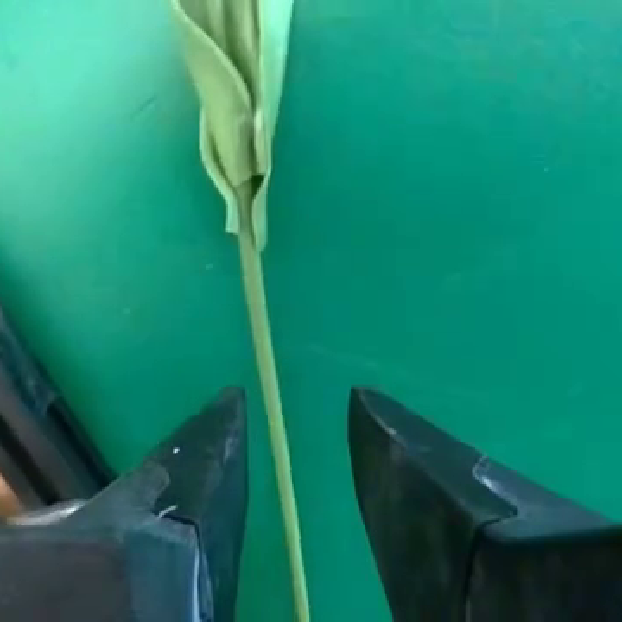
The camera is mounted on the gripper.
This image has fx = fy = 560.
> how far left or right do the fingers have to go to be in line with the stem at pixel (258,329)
0.7 cm to the left
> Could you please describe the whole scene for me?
A long, thin green stem with folded, leaf-like parts at its top lies against a plain green surface. Two dark gripper fingers reach in from the bottom, one on each side of the stem. Another dark object is partly visible at the left edge.
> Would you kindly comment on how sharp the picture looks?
The picture looks somewhat soft, with little fine detail.
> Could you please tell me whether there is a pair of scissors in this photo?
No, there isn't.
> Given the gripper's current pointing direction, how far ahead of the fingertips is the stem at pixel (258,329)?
5.3 cm
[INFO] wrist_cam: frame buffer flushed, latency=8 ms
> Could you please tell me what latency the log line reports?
The log line reports a latency of 8 ms.
